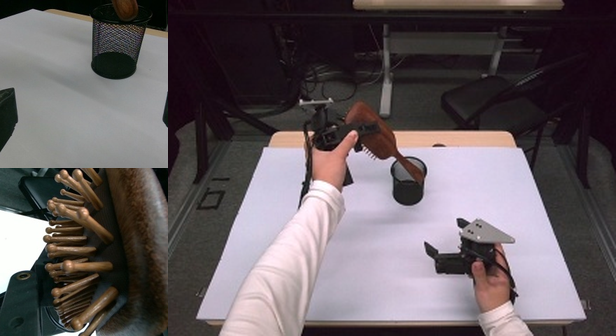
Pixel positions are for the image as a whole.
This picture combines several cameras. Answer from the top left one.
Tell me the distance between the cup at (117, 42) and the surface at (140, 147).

My estimate is 13.9 centimeters.

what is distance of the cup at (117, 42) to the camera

I'd say 21.9 centimeters.

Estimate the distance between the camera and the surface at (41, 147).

Maybe 17.1 centimeters.

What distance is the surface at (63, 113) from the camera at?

Looks like 20.7 centimeters.

